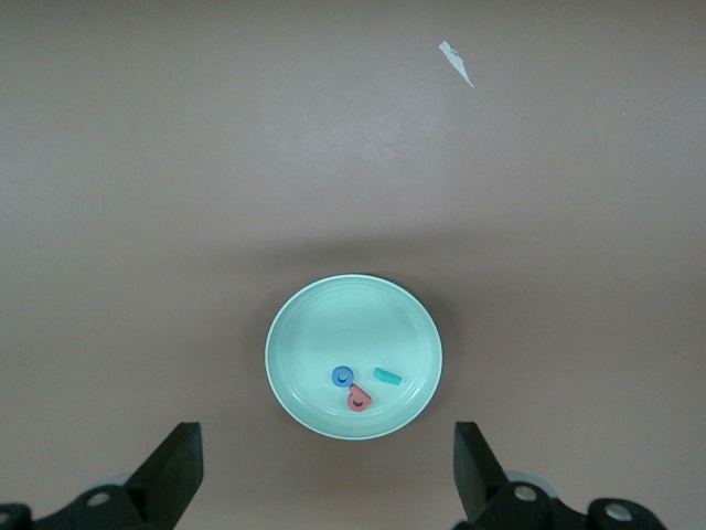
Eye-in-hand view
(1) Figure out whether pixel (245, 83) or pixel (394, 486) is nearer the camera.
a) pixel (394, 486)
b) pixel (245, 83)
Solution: b
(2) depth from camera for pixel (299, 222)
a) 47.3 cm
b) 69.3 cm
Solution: a
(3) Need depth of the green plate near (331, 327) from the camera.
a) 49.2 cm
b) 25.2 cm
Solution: a
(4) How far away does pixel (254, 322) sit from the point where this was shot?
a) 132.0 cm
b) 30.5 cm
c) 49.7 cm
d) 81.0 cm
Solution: c
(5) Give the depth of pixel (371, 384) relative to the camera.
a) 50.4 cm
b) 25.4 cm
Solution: a
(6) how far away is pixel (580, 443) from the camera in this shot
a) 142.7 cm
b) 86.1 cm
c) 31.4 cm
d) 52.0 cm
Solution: d
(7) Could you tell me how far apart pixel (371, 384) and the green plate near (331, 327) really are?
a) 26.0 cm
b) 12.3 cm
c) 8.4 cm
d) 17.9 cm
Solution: c
